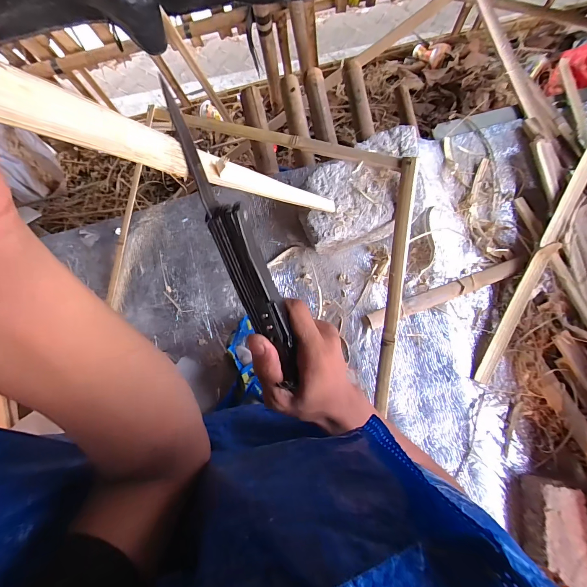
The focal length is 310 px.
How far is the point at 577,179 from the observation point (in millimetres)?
546

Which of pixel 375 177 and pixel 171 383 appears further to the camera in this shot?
pixel 375 177

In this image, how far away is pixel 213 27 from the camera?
2.810ft

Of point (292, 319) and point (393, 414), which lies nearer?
point (292, 319)

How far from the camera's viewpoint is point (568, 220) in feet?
1.774

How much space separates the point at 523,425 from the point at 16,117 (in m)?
0.691

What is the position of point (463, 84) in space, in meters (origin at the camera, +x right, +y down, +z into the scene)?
(0.577, -0.709, 1.036)

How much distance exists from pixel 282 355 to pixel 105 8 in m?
0.821

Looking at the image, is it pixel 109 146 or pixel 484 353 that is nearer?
pixel 109 146

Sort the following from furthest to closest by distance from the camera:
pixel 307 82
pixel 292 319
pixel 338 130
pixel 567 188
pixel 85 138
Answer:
pixel 338 130, pixel 307 82, pixel 567 188, pixel 292 319, pixel 85 138

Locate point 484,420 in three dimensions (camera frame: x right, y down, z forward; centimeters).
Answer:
(31.5, 20.9, 50.2)

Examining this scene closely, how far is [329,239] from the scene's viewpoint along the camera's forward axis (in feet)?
1.570

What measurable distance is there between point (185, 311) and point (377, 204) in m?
0.382

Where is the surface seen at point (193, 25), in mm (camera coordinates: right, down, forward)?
(-275, -739, 842)

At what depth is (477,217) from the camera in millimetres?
579

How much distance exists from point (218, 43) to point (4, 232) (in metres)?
2.663

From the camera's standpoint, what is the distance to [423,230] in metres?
0.548

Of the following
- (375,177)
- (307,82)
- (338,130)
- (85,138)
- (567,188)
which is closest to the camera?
(85,138)

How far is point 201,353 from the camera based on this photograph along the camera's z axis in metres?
0.552

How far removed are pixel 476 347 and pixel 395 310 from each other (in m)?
0.181

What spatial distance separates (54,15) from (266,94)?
645 mm

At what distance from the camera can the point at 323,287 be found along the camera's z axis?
0.555 m

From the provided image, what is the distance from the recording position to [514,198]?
22.87 inches
